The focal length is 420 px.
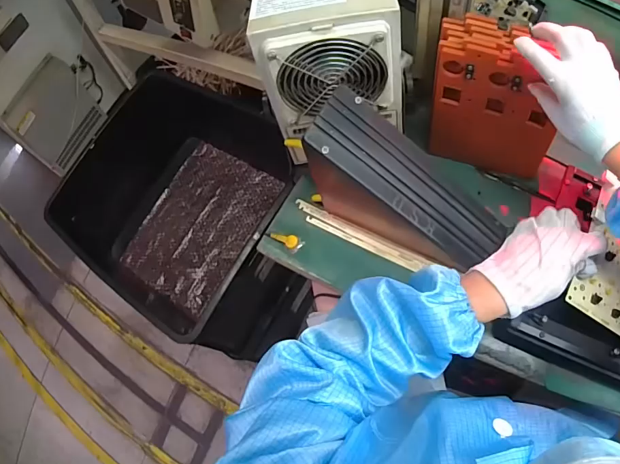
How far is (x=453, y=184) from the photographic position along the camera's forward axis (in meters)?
0.471

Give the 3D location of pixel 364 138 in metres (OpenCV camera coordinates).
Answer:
(0.054, -0.096, 0.423)

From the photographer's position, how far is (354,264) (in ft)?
1.757

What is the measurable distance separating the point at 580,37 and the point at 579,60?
2.5cm

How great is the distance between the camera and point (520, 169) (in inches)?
19.72

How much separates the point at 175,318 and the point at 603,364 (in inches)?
37.14

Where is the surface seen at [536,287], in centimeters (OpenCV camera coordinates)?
(19.4, 5.0, 32.3)

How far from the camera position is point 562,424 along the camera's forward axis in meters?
0.280

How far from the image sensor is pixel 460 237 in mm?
449

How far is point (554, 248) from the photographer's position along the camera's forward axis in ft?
1.062

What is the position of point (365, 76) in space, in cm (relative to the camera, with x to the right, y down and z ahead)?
(5.3, -16.4, 41.7)

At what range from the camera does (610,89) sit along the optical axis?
11.50 inches

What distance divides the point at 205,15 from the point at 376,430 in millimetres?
725

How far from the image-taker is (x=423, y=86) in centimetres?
55.2

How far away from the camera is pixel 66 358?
1.509m
